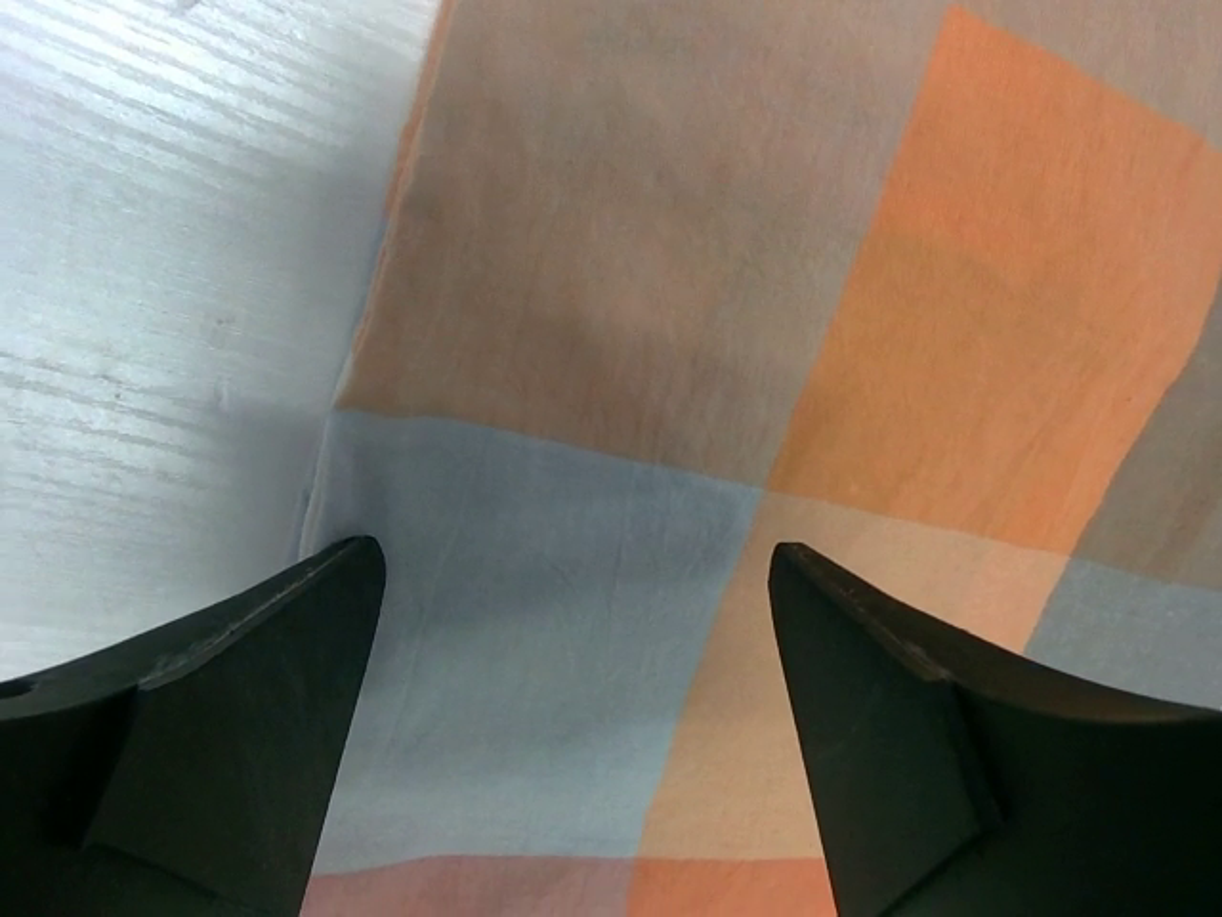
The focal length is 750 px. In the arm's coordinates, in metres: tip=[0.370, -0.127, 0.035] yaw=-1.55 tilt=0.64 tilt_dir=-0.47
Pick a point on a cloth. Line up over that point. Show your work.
Cloth: at (846, 277)
Going straight down, the gripper lands at: (560, 533)
Offset right in the picture ≈ 0.063 m
Offset up in the picture ≈ 0.053 m
Picture right, in the arm's axes = (cos(yaw), sin(yaw)) = (cos(-1.55), sin(-1.55)) = (0.021, -1.000)
Picture up, in the arm's axes = (-sin(yaw), cos(yaw)) = (1.000, 0.021)
Move = offset right · picture right + offset up · picture up = 0.063 · (0.021, -1.000) + 0.053 · (1.000, 0.021) = (0.054, -0.062) m
New position = tip + move = (0.370, -0.127) + (0.054, -0.062) = (0.424, -0.189) m
Length of the move = √(0.054² + (-0.062)²) = 0.082 m
Lined up before the move (within 0.02 m)? 0.082 ≥ 0.02, so no
